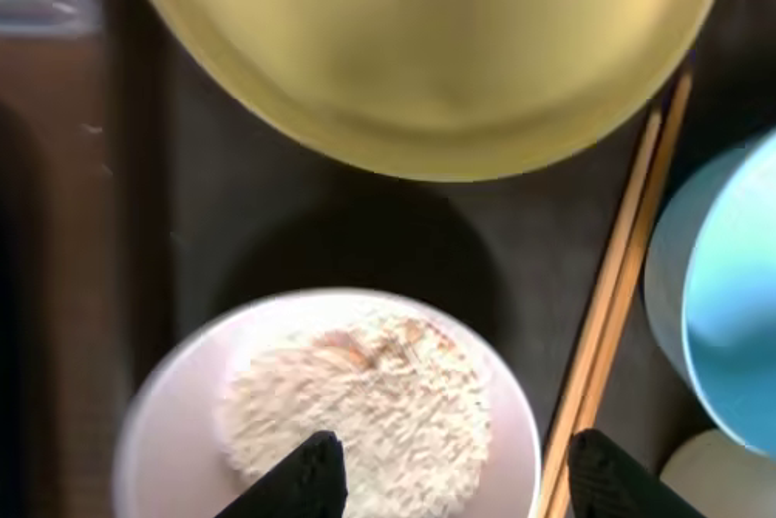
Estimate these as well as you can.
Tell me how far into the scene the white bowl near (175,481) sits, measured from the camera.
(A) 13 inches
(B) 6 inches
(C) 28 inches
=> B
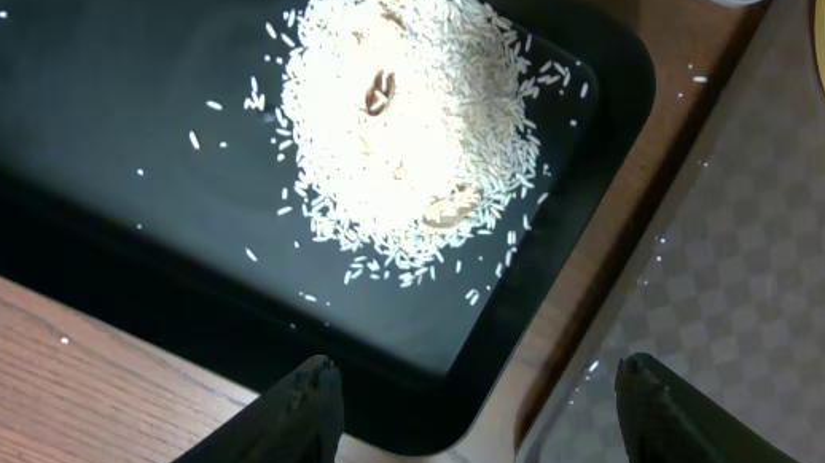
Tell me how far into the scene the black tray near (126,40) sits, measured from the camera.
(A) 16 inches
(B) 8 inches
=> B
